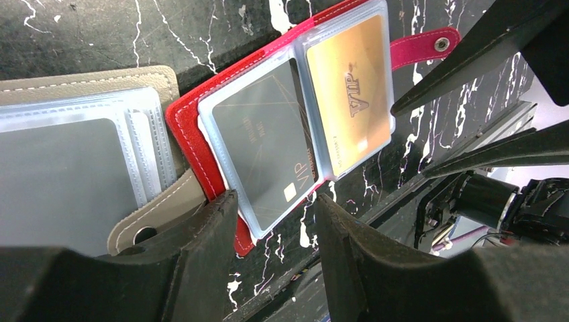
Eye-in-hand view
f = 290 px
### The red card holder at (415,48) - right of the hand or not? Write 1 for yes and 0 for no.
1

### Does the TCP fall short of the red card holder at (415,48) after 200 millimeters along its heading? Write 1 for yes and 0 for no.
0

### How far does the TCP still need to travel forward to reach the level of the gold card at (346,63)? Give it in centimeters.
about 6.3 centimeters

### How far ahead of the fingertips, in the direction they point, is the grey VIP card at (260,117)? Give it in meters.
about 0.024 meters

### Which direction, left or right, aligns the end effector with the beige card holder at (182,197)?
left

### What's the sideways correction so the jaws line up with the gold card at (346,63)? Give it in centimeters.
right by 4.0 centimeters

